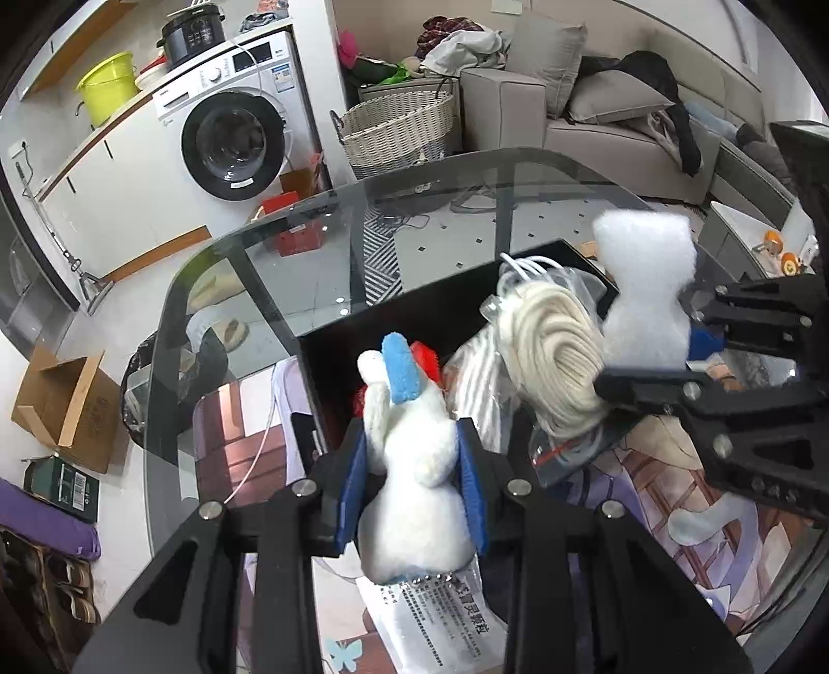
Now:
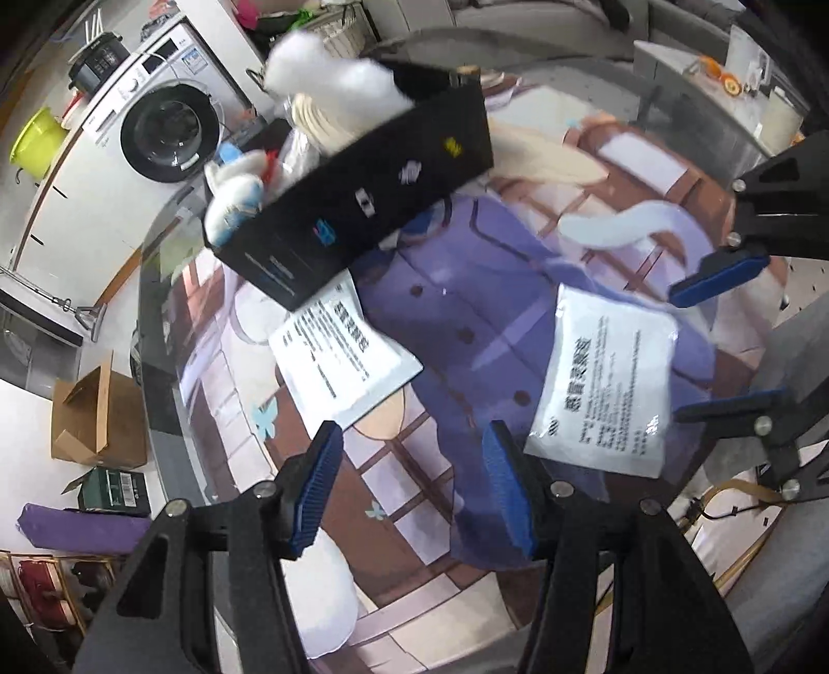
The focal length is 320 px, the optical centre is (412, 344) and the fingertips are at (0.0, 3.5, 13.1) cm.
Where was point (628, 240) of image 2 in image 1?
[709, 535]
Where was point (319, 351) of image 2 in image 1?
[429, 621]
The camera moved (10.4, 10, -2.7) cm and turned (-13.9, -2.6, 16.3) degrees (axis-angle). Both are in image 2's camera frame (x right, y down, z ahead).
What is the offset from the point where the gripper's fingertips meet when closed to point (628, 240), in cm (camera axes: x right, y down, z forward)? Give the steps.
In image 1: (709, 535)
Lens distortion: too large to triangulate
Depth ≈ 15.0 cm
Right of the camera ≈ 12.8 cm
Down from the camera ≈ -6.2 cm
From the fingertips = (right, down, depth) − fingertips = (12.8, -6.2, 15.0) − (0.0, 3.5, 13.1) = (12.8, -9.7, 1.9) cm
Between the fingers? no
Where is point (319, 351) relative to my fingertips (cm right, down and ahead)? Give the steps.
In image 1: (429, 621)
Lens distortion: too large to triangulate
Depth ≈ 17.7 cm
Right of the camera ≈ -5.3 cm
Down from the camera ≈ 0.4 cm
From the fingertips = (right, down, depth) − fingertips = (-5.3, 0.4, 17.7) − (0.0, 3.5, 13.1) = (-5.3, -3.1, 4.6) cm
Between the fingers? no
